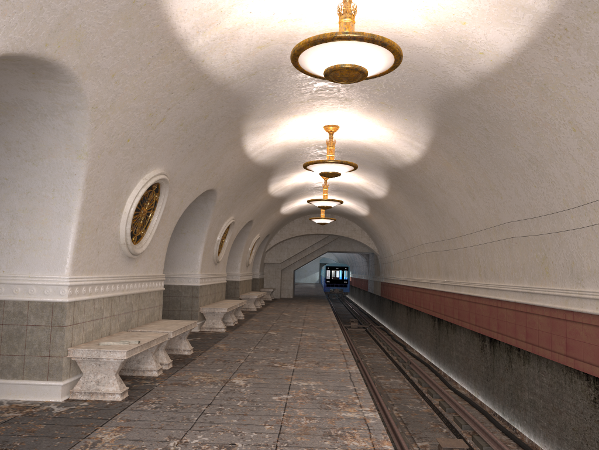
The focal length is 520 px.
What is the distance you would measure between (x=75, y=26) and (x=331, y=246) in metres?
22.8

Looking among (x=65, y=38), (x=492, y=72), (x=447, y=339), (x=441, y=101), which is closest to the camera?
(x=65, y=38)

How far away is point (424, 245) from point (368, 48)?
10.3 m

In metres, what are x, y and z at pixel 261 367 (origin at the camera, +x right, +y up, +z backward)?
(-0.54, -1.98, -7.25)

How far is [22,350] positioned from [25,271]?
787mm

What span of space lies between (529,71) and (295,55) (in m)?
2.38

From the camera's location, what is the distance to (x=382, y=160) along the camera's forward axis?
1123 cm

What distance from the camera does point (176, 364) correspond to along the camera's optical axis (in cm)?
724

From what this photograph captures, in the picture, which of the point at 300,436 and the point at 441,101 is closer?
the point at 300,436

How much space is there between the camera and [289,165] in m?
12.3

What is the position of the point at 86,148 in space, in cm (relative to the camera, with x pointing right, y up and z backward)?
(-203, 73, -496)

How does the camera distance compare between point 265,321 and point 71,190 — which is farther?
point 265,321

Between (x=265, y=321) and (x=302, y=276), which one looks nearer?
(x=265, y=321)

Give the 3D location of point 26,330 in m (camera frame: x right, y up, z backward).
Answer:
(-2.74, -1.05, -5.20)

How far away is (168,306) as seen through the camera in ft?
36.7

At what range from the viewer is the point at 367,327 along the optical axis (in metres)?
22.9

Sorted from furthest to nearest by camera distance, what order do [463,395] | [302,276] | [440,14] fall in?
[302,276], [463,395], [440,14]

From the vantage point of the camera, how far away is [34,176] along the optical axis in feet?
16.9

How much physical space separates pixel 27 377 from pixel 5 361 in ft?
0.91

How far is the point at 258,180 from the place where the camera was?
12.2m

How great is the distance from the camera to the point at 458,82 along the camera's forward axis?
6231 mm

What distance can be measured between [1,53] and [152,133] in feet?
8.77

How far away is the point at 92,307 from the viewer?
5.82 meters
